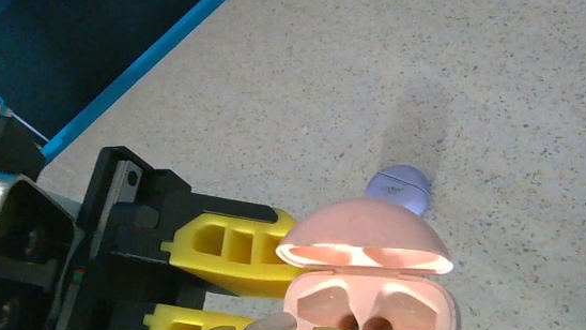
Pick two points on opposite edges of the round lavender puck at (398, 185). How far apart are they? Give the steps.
Physical size ≈ 4.6 cm
Endpoints: (373, 176), (430, 196)
Apparent size = sqrt((430 - 373)^2 + (196 - 176)^2) = 60 px
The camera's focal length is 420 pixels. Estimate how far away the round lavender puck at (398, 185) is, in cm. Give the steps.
Distance = focal length * physical size / apparent size = 420 * 4.6 / 60 = 32.2 cm
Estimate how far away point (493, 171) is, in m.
0.314
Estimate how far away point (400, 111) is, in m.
0.385
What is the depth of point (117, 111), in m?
0.627
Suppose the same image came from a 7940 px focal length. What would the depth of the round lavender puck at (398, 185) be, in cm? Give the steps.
Distance = focal length * physical size / apparent size = 7940 * 4.6 / 60 = 608.7 cm
